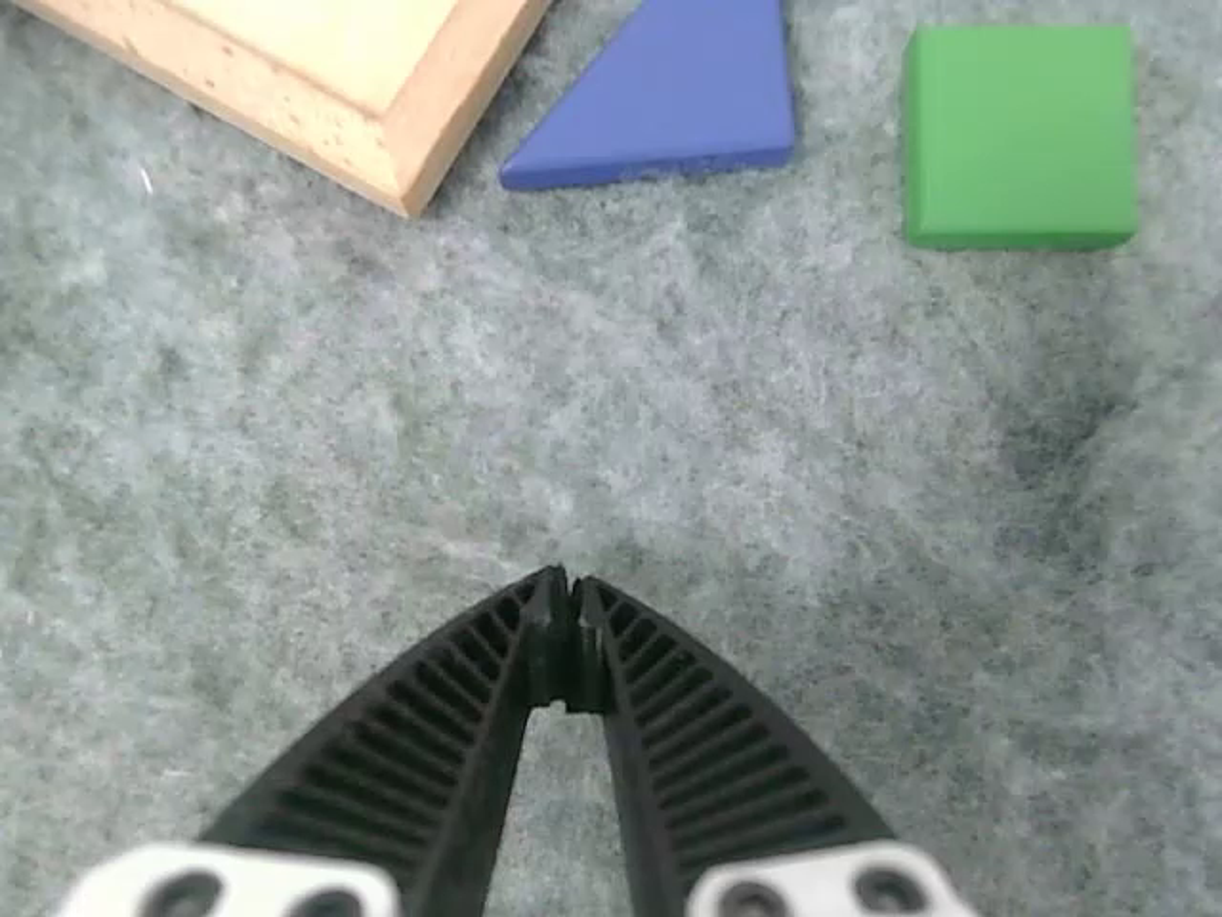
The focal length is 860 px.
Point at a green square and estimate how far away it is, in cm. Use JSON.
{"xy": [1016, 109], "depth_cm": 14.3}
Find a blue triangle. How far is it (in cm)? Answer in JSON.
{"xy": [684, 94], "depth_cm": 14.2}
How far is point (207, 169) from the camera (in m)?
0.14
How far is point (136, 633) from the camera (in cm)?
13.6
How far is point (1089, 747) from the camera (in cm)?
13.8
